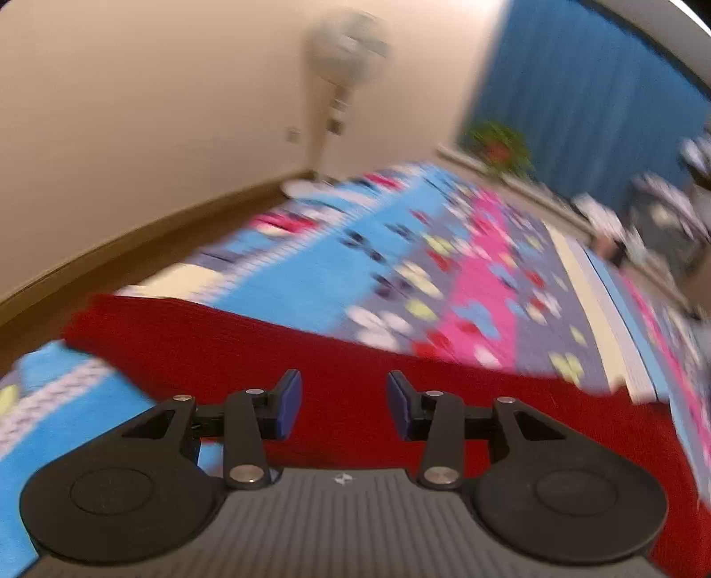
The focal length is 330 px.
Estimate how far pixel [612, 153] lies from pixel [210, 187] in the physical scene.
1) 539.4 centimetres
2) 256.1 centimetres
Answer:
2)
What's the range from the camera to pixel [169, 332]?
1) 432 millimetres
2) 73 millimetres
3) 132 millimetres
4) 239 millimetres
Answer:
4)
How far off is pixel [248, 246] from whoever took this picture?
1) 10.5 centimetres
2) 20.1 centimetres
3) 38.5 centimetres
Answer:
3)
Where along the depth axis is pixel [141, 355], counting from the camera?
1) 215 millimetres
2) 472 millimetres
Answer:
1)
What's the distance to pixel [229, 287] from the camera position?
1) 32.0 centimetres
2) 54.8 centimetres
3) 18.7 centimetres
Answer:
1)
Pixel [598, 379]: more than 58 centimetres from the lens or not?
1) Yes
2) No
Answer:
2)
